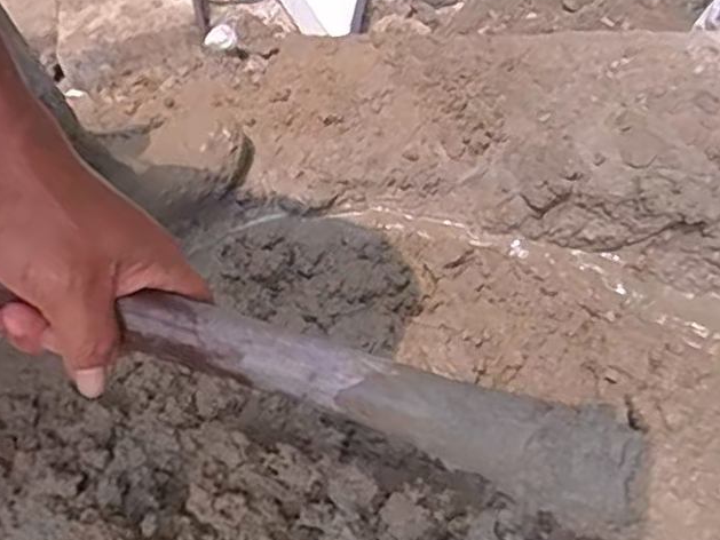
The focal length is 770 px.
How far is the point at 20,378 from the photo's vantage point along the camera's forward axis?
0.804 m

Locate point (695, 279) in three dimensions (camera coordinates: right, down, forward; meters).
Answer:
(0.368, 0.011, 0.825)

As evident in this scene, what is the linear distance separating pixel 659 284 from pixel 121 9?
0.877m

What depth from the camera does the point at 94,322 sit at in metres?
0.359

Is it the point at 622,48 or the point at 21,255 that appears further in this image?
the point at 622,48

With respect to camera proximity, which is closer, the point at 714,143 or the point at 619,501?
the point at 619,501

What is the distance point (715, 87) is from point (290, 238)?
1.631 feet

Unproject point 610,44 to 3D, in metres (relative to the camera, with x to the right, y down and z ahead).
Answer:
(0.298, -0.269, 0.891)

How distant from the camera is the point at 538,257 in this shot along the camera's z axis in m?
0.836

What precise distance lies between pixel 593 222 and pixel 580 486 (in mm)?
491

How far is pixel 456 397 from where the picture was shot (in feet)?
1.268

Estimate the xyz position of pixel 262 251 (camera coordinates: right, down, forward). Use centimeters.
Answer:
(-10.4, -2.1, 84.4)

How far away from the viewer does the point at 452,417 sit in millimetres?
383

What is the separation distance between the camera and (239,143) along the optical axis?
849 mm

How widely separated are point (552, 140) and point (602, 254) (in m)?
0.139

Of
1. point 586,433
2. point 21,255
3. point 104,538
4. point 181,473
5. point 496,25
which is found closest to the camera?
point 21,255

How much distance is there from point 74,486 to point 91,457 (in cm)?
2.9

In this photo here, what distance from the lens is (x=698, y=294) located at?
829 mm

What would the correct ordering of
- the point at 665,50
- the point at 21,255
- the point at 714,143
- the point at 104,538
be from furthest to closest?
the point at 665,50 → the point at 714,143 → the point at 104,538 → the point at 21,255

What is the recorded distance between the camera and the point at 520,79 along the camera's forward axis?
0.872m

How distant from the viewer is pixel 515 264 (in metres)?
0.832

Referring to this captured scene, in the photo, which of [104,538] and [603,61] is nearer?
[104,538]

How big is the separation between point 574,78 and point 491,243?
0.217 meters
